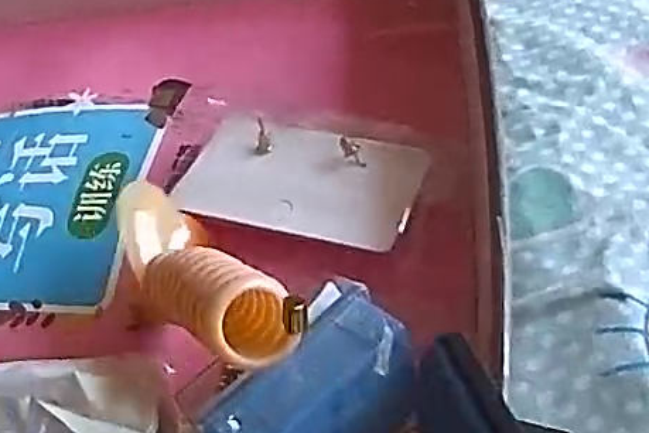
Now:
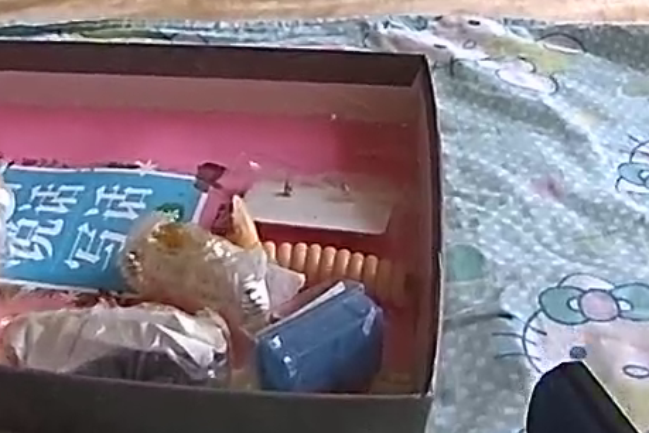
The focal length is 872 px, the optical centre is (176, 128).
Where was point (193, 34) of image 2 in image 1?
out of view
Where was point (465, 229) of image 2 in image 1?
[540, 142]
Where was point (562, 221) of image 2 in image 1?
out of view
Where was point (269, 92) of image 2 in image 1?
out of view
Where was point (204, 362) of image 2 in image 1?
out of view
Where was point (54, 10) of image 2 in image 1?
out of view
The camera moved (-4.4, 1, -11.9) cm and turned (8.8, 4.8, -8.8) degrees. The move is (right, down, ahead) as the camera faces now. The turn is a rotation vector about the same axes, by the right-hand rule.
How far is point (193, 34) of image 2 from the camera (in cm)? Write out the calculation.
Same point in image 1: out of view, so can't triangulate
Estimated depth ≈ 52.5 cm
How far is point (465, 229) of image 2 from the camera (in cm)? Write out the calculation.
Same point in image 1: (540, 142)
Lens distortion: too large to triangulate
Estimated depth ≈ 34.7 cm
